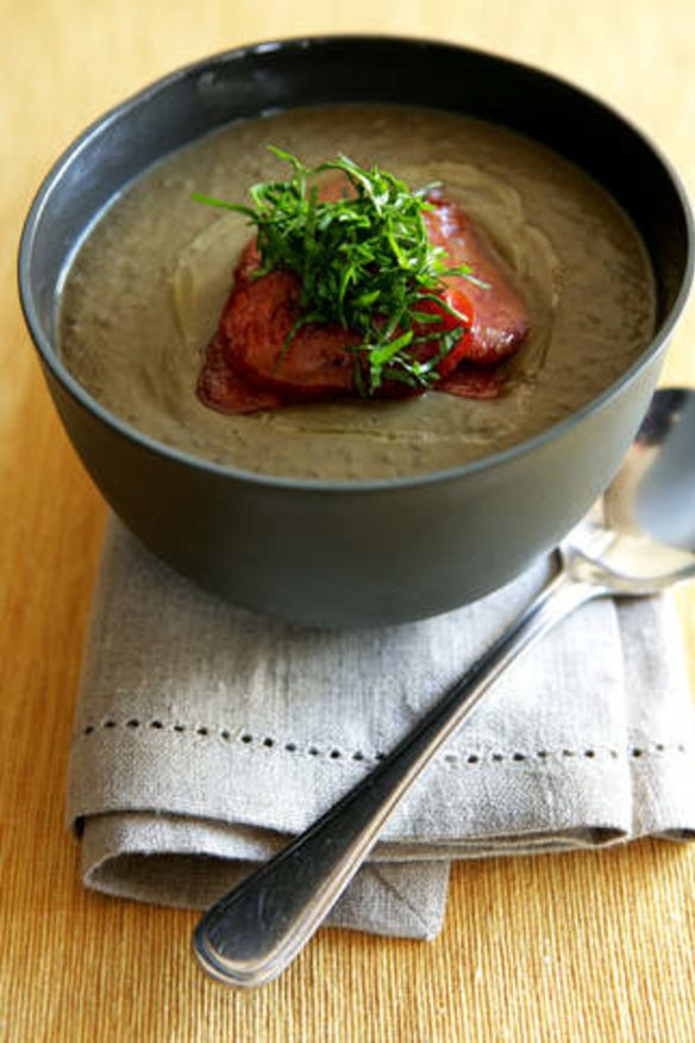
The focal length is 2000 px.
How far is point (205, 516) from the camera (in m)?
0.35
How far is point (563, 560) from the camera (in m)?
0.41
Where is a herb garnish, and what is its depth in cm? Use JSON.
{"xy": [359, 264], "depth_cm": 36.8}
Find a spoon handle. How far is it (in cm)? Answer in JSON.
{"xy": [351, 823], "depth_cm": 36.0}
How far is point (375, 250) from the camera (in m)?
0.37
